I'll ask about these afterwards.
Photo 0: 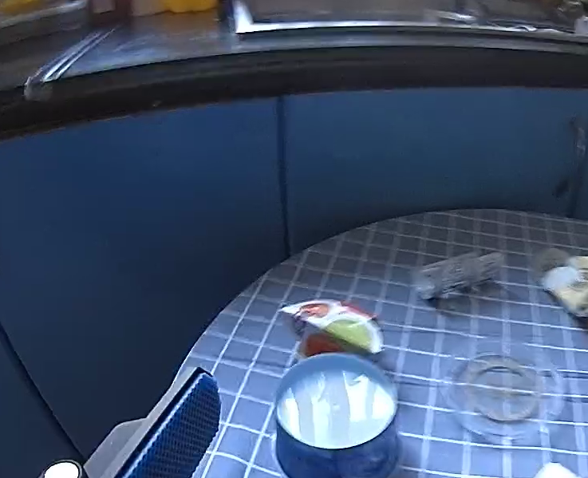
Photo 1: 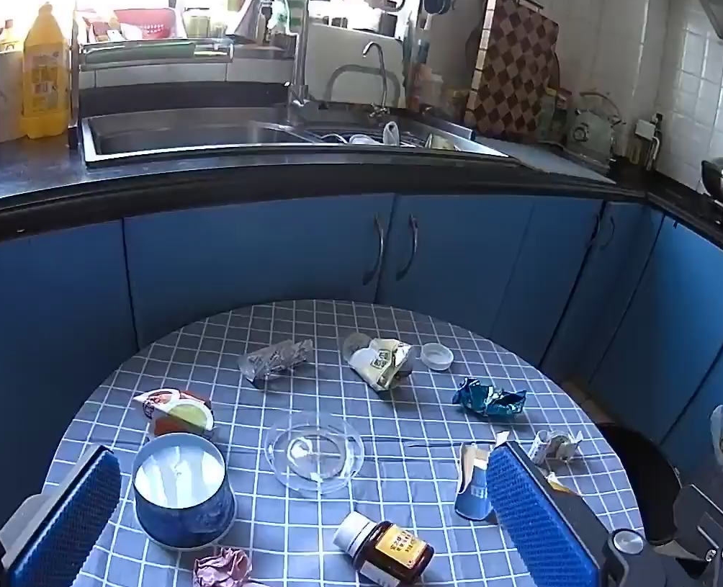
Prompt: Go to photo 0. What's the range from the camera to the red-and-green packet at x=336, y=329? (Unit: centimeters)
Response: 33.9

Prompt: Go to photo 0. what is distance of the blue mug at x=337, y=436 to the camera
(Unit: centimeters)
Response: 25.1

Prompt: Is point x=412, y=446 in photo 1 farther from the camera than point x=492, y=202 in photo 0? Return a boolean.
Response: false

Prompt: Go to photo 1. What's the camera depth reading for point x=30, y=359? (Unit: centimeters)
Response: 41.9

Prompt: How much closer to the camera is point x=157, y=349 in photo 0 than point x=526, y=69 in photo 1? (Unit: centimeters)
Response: 59.2

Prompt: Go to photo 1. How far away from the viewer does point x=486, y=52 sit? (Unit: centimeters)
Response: 107.4

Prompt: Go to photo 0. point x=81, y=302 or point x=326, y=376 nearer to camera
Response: point x=326, y=376

